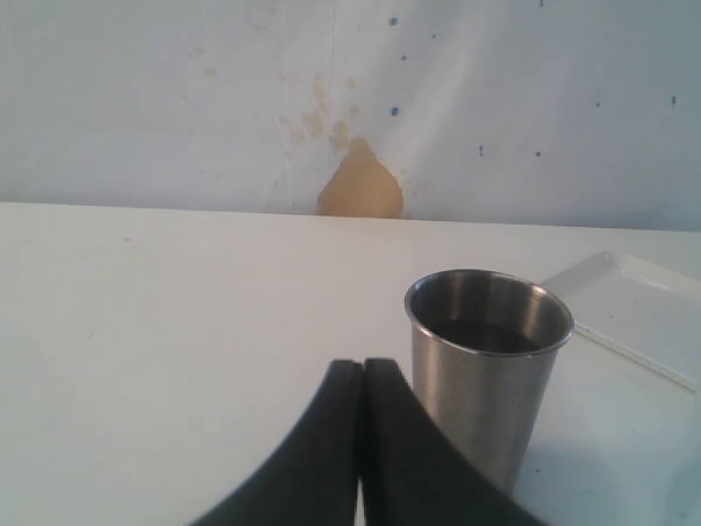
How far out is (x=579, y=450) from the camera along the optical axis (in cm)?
38.4

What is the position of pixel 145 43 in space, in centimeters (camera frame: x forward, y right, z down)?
(63.6, -22.8, -24.5)

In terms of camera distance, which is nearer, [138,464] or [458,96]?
[138,464]

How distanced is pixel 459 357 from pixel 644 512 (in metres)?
0.166

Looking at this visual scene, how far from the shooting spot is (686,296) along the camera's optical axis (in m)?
0.588

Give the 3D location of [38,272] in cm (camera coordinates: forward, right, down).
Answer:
(56.6, -30.4, 0.9)

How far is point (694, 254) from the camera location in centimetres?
68.1

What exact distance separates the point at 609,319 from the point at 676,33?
1.137 feet

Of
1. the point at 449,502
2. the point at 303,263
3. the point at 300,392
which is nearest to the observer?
the point at 449,502

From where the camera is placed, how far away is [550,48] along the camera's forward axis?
0.642m

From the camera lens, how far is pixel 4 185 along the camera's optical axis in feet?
2.347

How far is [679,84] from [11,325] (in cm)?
73.5

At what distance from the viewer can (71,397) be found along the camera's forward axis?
40.8cm

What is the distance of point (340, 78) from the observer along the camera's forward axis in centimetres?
65.5

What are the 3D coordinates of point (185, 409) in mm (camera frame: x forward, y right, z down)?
(402, -114, 100)

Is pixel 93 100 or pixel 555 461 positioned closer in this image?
pixel 555 461

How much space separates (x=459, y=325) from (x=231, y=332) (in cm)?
21.9

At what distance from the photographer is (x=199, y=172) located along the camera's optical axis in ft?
2.326

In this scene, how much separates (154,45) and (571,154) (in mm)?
508

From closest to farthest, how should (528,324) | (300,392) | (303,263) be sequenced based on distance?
(528,324)
(300,392)
(303,263)

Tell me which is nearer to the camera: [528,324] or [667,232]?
[528,324]

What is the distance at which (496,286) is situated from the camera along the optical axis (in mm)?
343

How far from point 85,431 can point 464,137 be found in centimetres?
51.1
